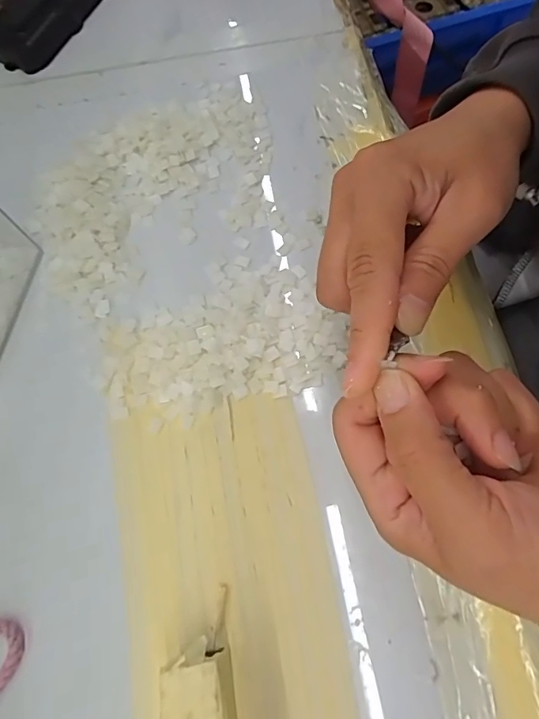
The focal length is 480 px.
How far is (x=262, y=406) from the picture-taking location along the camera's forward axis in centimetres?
28.2

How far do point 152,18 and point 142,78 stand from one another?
0.235 feet

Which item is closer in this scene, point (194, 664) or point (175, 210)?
point (194, 664)

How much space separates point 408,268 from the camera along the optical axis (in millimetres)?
190

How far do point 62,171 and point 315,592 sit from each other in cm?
30.4

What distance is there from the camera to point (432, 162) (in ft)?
0.607

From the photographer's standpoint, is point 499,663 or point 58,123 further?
point 58,123

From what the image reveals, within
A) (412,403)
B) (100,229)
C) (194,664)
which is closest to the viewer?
(412,403)

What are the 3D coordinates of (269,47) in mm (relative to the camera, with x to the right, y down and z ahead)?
(-1, -247, 346)

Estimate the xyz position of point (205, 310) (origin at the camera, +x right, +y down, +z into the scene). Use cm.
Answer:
(-3.9, -3.2, 29.8)

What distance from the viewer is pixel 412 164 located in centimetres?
18.3

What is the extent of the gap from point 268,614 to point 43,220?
271 millimetres

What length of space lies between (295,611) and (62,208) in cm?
27.8

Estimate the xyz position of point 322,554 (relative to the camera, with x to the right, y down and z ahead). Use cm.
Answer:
(2.9, 9.8, 26.3)

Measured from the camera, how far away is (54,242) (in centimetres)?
31.5

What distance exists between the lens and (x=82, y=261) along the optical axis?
308 millimetres

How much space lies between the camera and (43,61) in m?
0.354

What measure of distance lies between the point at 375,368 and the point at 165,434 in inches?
5.83

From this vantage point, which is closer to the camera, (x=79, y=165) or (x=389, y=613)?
(x=389, y=613)

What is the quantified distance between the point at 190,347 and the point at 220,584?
12.5cm

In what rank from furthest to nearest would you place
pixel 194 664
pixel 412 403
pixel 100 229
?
pixel 100 229
pixel 194 664
pixel 412 403

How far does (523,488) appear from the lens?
0.169 metres

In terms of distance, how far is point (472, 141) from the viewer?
194mm
